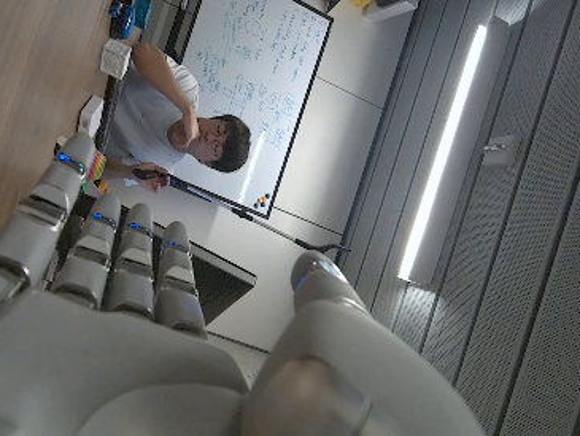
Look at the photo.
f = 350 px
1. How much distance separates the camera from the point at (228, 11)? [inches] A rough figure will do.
80 in.
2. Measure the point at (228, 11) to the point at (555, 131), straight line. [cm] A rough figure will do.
158 cm.
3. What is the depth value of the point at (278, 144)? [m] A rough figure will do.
2.17 m.
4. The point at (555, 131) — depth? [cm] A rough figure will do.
163 cm.
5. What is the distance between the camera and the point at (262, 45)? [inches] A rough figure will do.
83 in.
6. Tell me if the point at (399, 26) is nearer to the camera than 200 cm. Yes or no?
No.
